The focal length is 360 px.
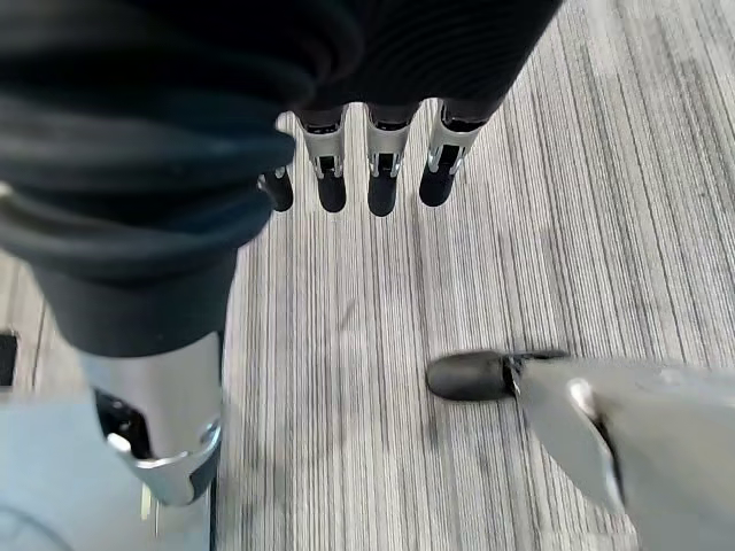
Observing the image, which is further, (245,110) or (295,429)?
(295,429)

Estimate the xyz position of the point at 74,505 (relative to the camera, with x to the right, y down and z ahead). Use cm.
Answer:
(-25.3, 19.6, 33.1)

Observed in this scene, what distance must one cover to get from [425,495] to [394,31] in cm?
52.4

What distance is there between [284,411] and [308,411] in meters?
0.037

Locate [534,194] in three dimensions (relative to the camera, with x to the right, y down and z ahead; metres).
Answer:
(0.261, -0.138, 0.513)

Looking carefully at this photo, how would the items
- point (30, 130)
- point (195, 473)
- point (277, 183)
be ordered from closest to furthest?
point (30, 130) → point (195, 473) → point (277, 183)

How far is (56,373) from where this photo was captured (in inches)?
24.89

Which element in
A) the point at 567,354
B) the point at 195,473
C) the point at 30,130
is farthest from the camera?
the point at 567,354

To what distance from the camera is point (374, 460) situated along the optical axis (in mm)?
494

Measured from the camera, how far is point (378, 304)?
0.532m

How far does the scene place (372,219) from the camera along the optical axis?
1.818 ft

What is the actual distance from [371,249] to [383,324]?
11.5cm

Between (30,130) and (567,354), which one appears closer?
(30,130)

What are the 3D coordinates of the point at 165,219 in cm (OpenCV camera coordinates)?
(-2.4, -1.0, 4.8)

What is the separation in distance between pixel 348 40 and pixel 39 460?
0.413m

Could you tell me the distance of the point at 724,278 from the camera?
0.437 meters

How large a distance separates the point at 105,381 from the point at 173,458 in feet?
0.089

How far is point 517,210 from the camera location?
20.22 inches

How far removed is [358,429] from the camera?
0.506 m

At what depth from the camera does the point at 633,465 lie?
0.358 ft

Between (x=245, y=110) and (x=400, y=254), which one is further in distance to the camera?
(x=400, y=254)

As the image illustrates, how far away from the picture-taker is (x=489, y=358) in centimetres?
46.8

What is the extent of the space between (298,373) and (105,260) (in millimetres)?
512
